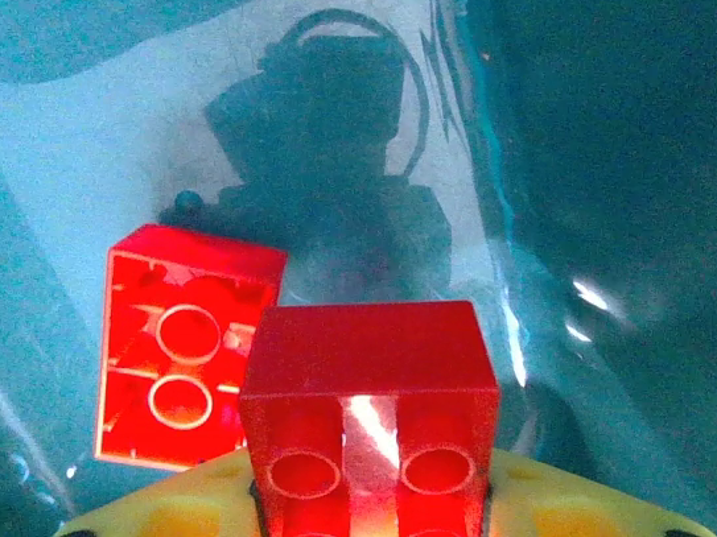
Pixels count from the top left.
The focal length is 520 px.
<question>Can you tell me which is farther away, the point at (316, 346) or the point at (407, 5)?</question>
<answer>the point at (407, 5)</answer>
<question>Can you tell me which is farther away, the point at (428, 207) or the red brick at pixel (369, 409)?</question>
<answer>the point at (428, 207)</answer>
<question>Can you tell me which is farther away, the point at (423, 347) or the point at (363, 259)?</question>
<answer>the point at (363, 259)</answer>
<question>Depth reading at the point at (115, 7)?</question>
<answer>10.2 cm</answer>
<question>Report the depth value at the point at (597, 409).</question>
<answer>10.9 cm</answer>
